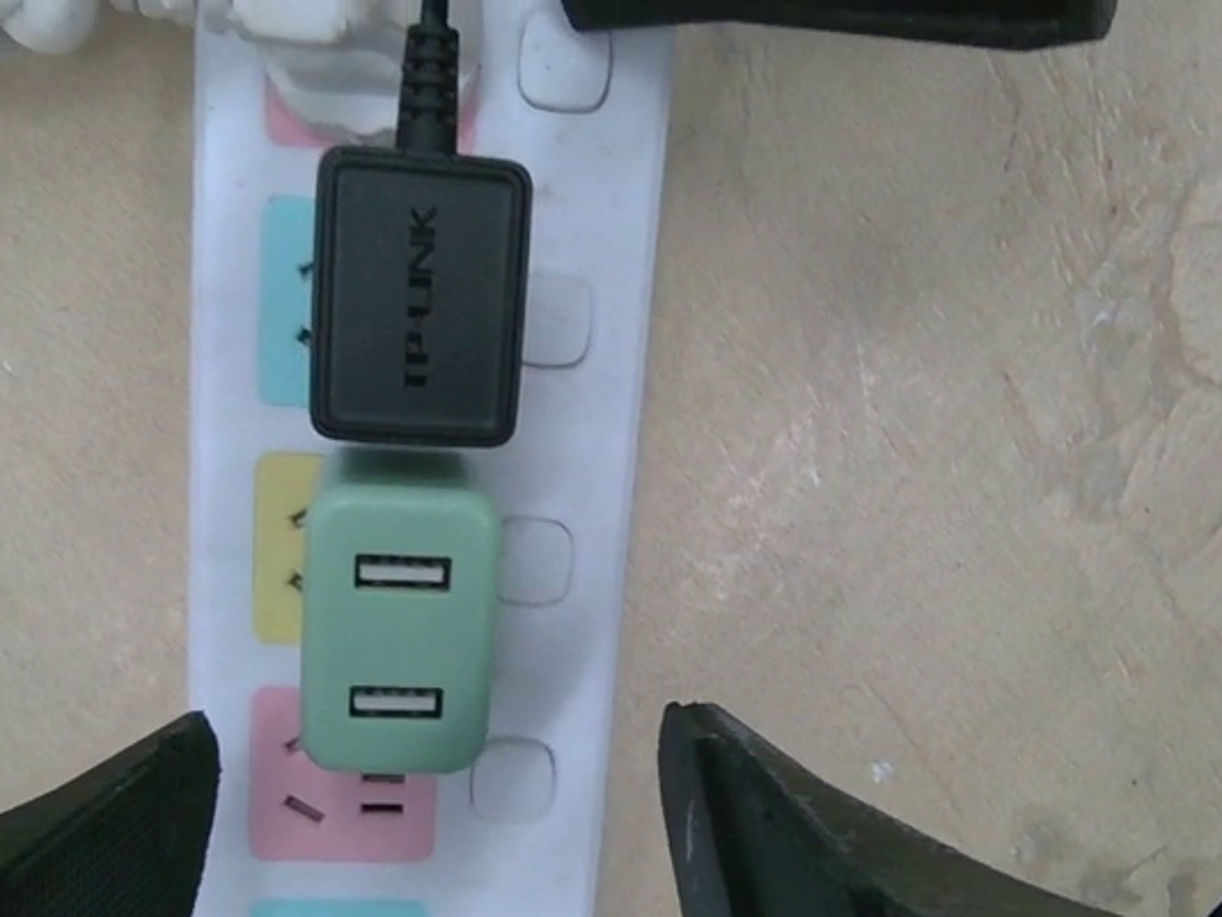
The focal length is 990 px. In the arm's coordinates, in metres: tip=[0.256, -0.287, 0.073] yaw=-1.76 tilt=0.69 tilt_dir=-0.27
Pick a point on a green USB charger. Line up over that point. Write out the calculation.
Green USB charger: at (400, 615)
Spot straight below the gripper: (453, 720)
Gap right in the image ≈ -0.007 m
Gap up in the image ≈ 0.020 m
Image right, in the arm's axes = (cos(yaw), sin(yaw)) = (cos(-1.76), sin(-1.76)) = (-0.188, -0.982)
Image up, in the arm's axes = (-sin(yaw), cos(yaw)) = (0.982, -0.188)
Move = gap right × image right + gap up × image up = -0.007 × (-0.188, -0.982) + 0.020 × (0.982, -0.188) = (0.021, 0.003) m
New position = tip + move = (0.256, -0.287) + (0.021, 0.003) = (0.277, -0.284) m
Distance to move = √(0.021² + 0.003²) = 0.021 m
Already lined up (within 0.02 m)? 0.021 ≥ 0.02, so no
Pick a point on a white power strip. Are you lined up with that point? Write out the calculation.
White power strip: at (597, 436)
Spot straight below the gripper: (453, 720)
Gap right in the image ≈ 0.027 m
Gap up in the image ≈ 0.042 m
Image right, in the arm's axes = (cos(yaw), sin(yaw)) = (cos(-1.76), sin(-1.76)) = (-0.188, -0.982)
Image up, in the arm's axes = (-sin(yaw), cos(yaw)) = (0.982, -0.188)
Move = gap right × image right + gap up × image up = 0.027 × (-0.188, -0.982) + 0.042 × (0.982, -0.188) = (0.036, -0.034) m
New position = tip + move = (0.256, -0.287) + (0.036, -0.034) = (0.292, -0.321) m
Distance to move = √(0.036² + (-0.034)²) = 0.050 m
Lined up (within 0.02 m)? 0.050 ≥ 0.02, so no
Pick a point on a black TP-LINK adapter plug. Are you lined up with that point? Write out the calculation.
Black TP-LINK adapter plug: at (418, 299)
Spot straight below the gripper: (453, 720)
Gap right in the image ≈ -0.004 m
Gap up in the image ≈ 0.059 m
Image right, in the arm's axes = (cos(yaw), sin(yaw)) = (cos(-1.76), sin(-1.76)) = (-0.188, -0.982)
Image up, in the arm's axes = (-sin(yaw), cos(yaw)) = (0.982, -0.188)
Move = gap right × image right + gap up × image up = -0.004 × (-0.188, -0.982) + 0.059 × (0.982, -0.188) = (0.059, -0.007) m
New position = tip + move = (0.256, -0.287) + (0.059, -0.007) = (0.315, -0.294) m
Distance to move = √(0.059² + (-0.007)²) = 0.059 m
Lined up (within 0.02 m)? 0.059 ≥ 0.02, so no
